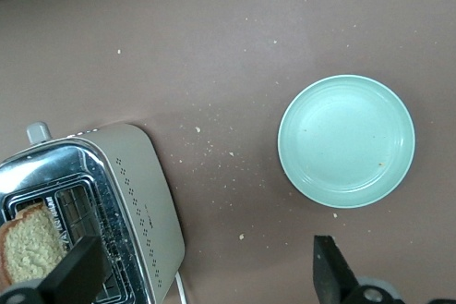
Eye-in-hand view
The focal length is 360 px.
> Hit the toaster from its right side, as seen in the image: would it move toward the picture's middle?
no
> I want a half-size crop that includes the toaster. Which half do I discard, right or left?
right
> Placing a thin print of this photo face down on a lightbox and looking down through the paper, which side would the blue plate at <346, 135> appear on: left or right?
left
